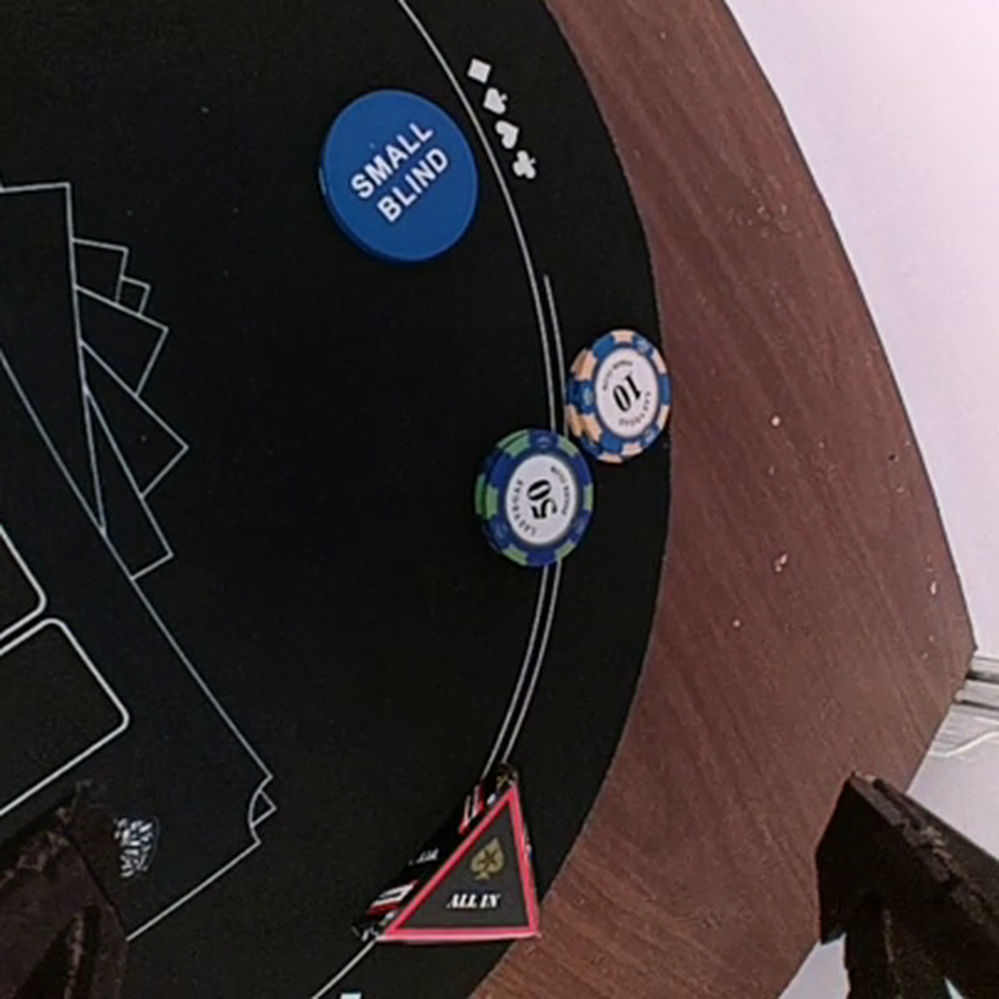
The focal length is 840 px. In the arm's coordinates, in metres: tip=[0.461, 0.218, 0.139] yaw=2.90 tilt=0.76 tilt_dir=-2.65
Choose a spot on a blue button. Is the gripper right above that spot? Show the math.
Blue button: pixel (396, 159)
Where the gripper would land: (194, 653)
Error right in the picture ≈ 0.054 m
Error up in the picture ≈ 0.129 m
Picture right, in the arm's axes = (cos(yaw), sin(yaw)) = (cos(2.90), sin(2.90)) = (-0.971, 0.239)
Picture up, in the arm's axes = (-sin(yaw), cos(yaw)) = (-0.239, -0.971)
Move = error right × picture right + error up × picture up = 0.054 × (-0.971, 0.239) + 0.129 × (-0.239, -0.971) = (-0.083, -0.112) m
Goal = tip + move = (0.461, 0.218) + (-0.083, -0.112) = (0.378, 0.106) m
Length of the move = √((-0.083)² + (-0.112)²) = 0.139 m
Lined up (within 0.02 m)? 0.139 ≥ 0.02, so no
